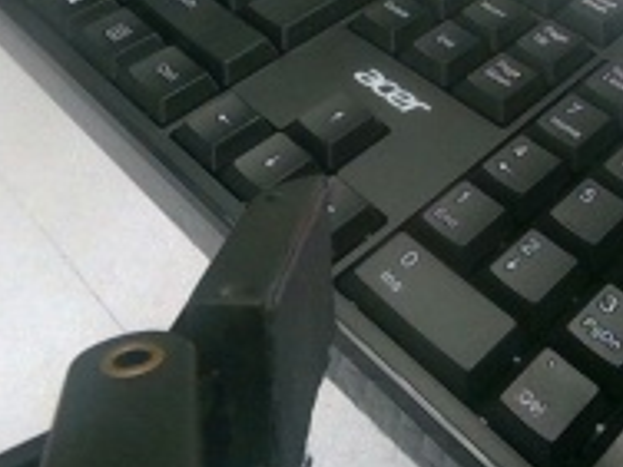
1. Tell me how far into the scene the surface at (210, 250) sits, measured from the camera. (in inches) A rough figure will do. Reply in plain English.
From the lens, the surface at (210, 250) is about 7 in away.
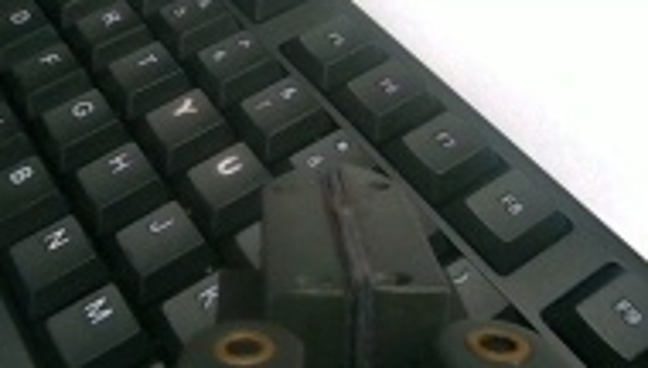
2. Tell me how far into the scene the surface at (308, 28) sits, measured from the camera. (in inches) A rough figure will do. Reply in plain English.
From the lens, the surface at (308, 28) is about 7 in away.
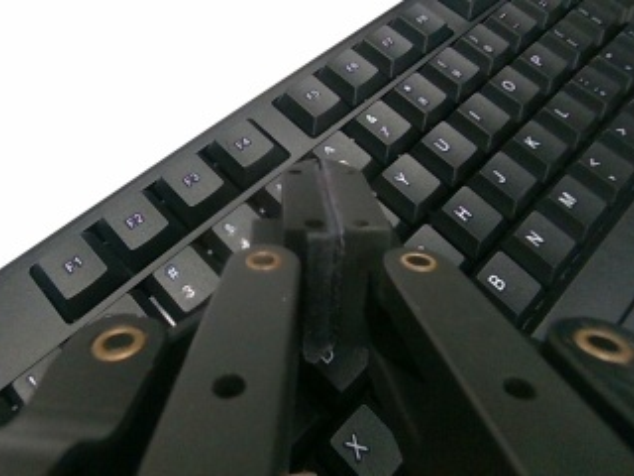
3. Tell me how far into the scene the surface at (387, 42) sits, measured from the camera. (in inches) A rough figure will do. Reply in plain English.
From the lens, the surface at (387, 42) is about 6 in away.
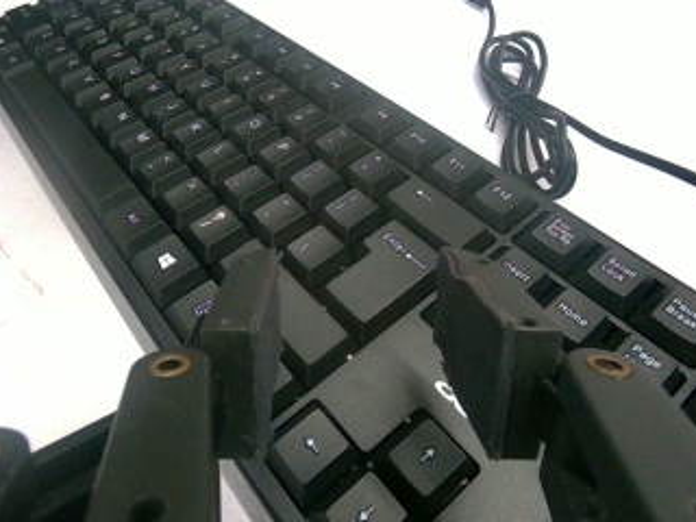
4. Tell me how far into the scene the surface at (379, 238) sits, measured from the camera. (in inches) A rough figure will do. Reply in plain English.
From the lens, the surface at (379, 238) is about 6 in away.
